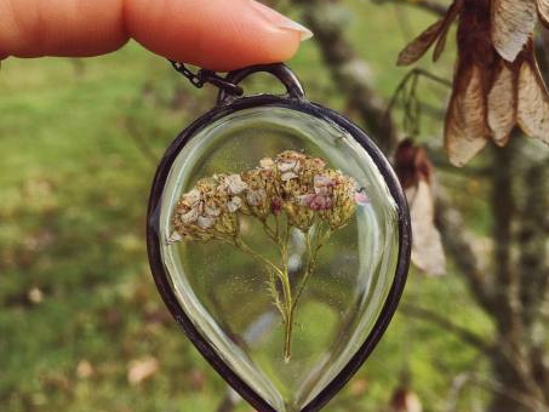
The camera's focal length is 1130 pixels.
what depth is the green stem @ (286,296) at
16.7 cm.
How much jaw opening does the pressed flower @ (278,201) require?
2.8 cm.
From the green stem @ (286,296), how far is the pressed flower @ (278,201)?
1.5 cm.
